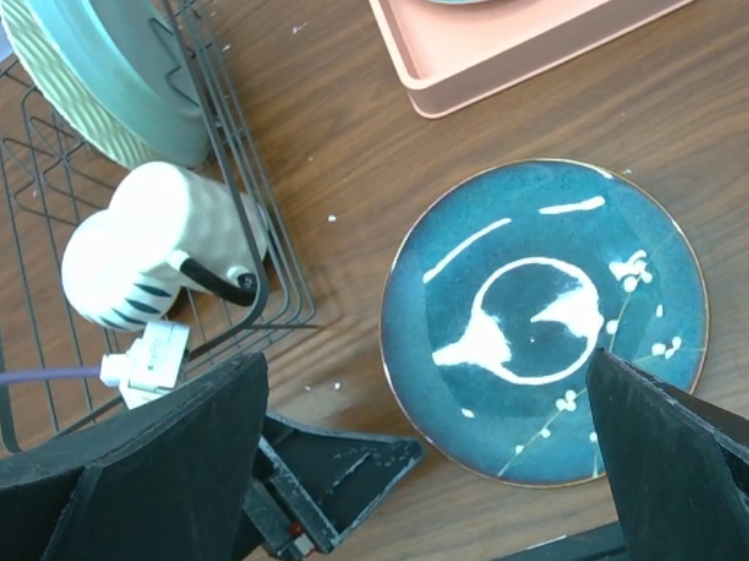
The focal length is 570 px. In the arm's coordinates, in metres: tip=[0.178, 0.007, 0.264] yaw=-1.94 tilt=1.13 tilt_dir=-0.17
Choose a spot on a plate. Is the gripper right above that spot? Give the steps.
Plate: pixel (542, 263)
Spot straight below the gripper: (572, 397)
Gap right in the image ~ -0.014 m
Gap up in the image ~ 0.090 m
Image right, in the arm's axes = (cos(yaw), sin(yaw)) = (cos(-1.94), sin(-1.94)) = (-0.361, -0.933)
Image up, in the arm's axes = (-sin(yaw), cos(yaw)) = (0.933, -0.361)
Move = gap right * image right + gap up * image up = -0.014 * (-0.361, -0.933) + 0.090 * (0.933, -0.361) = (0.089, -0.019) m
Target = tip + move = (0.178, 0.007) + (0.089, -0.019) = (0.267, -0.012) m
Length of the move = sqrt(0.089**2 + (-0.019)**2) = 0.091 m
Lined up (within 0.02 m)? 0.091 >= 0.02, so no
